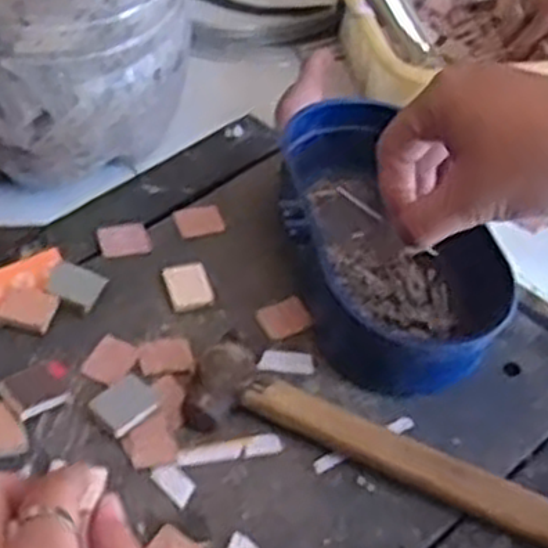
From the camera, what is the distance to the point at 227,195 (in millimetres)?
515

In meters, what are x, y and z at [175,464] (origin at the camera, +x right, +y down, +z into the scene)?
(-0.042, 0.079, 0.402)

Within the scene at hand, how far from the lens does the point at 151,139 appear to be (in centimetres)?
77.2

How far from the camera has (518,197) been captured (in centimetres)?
36.7

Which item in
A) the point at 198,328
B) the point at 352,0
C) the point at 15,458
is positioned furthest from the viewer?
the point at 352,0

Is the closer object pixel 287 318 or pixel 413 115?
pixel 413 115

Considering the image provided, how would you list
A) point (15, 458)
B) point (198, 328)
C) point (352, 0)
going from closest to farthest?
point (15, 458) < point (198, 328) < point (352, 0)

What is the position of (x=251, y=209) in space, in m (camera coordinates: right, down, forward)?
(-0.013, -0.034, 0.512)

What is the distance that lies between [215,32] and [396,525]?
0.682 meters

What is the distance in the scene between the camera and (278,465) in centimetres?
41.1

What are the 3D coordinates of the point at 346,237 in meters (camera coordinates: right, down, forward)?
(0.036, -0.019, 0.492)

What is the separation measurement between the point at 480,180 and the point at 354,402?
0.394ft

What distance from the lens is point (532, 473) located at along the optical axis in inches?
16.61

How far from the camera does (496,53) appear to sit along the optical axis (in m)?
0.902

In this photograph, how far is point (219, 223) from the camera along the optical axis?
49.9 centimetres

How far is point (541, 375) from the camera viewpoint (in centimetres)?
45.7

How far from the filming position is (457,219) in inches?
15.05

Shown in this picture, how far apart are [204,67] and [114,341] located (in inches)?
22.48

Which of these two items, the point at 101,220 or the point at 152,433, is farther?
the point at 101,220

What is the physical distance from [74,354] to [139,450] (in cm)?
5.8

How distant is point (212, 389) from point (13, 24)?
360mm

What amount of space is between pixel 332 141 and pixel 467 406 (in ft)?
0.510

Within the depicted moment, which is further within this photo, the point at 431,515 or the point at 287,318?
the point at 287,318
